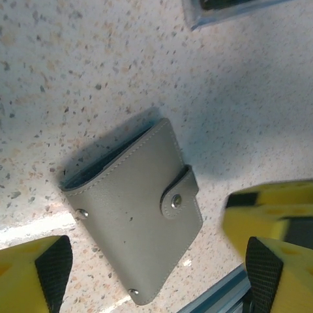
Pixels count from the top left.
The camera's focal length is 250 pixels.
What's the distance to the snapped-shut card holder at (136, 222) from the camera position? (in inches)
Around 6.0 inches
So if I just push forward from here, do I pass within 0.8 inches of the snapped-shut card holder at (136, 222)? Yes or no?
No
